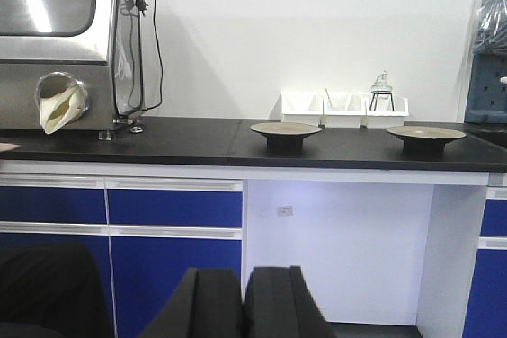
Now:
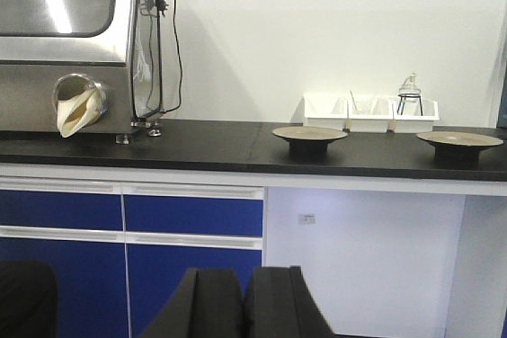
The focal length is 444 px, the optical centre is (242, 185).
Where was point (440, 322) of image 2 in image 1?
[411, 307]
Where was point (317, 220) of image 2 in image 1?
[295, 212]
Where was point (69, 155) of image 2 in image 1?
[53, 151]
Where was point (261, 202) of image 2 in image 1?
[240, 194]
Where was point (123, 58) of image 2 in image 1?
[104, 57]
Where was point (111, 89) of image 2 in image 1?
[93, 87]
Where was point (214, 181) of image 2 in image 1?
[195, 174]
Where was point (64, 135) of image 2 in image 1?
[47, 132]
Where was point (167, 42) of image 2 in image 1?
[148, 42]
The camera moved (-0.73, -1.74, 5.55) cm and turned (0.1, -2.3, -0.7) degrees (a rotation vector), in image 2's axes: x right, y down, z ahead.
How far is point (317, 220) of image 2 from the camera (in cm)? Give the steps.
Match in image 1: (295, 212)
Lens distortion: small
With the camera's turn undone = (295, 212) rotated by (-0.1, 2.3, 0.7) degrees = (313, 214)
Parallax in y = 214 - 220 = -6 px, too small to triangulate
Depth ≈ 155.6 cm
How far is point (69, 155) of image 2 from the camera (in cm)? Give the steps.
Match in image 1: (53, 151)
Lens distortion: small
With the camera's turn undone = (53, 151) rotated by (-0.1, 2.3, 0.7) degrees = (74, 150)
Parallax in x = 74 - 69 = 5 px, too small to triangulate
Depth ≈ 119.0 cm
